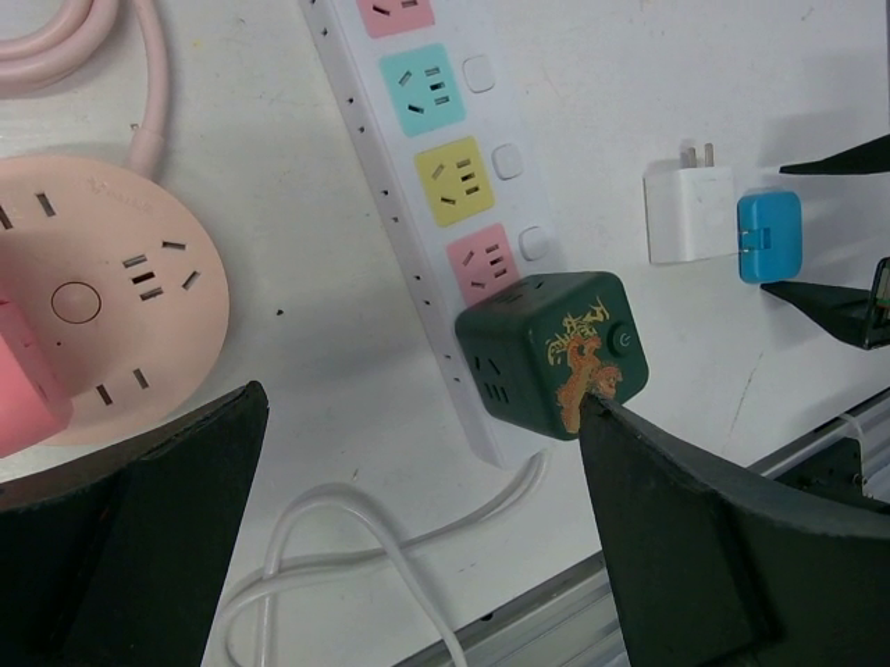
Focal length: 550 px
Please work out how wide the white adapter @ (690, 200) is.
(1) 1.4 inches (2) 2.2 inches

(2) 2.2 inches

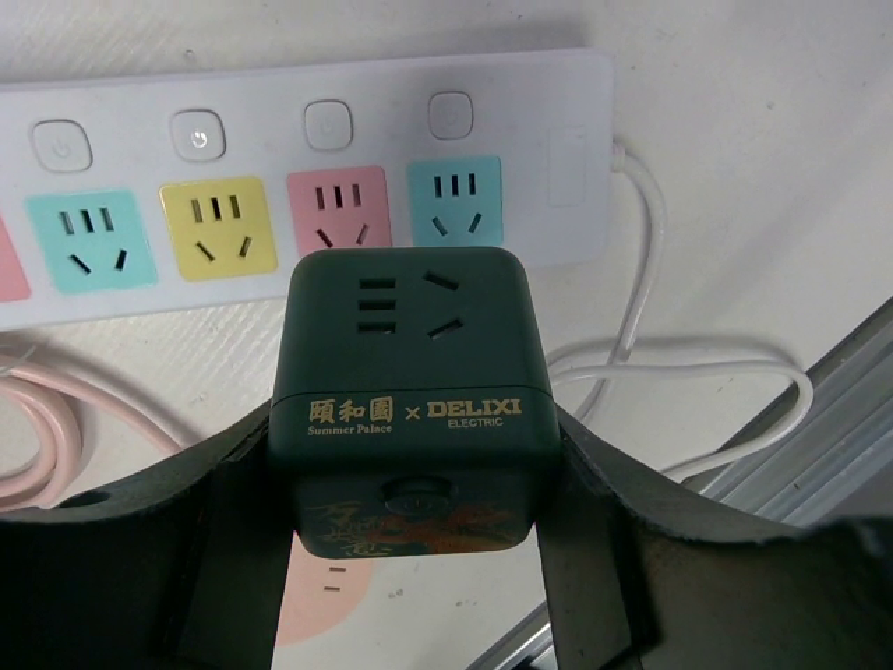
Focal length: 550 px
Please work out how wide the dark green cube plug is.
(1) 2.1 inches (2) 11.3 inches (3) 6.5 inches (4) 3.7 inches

(1) 2.1 inches

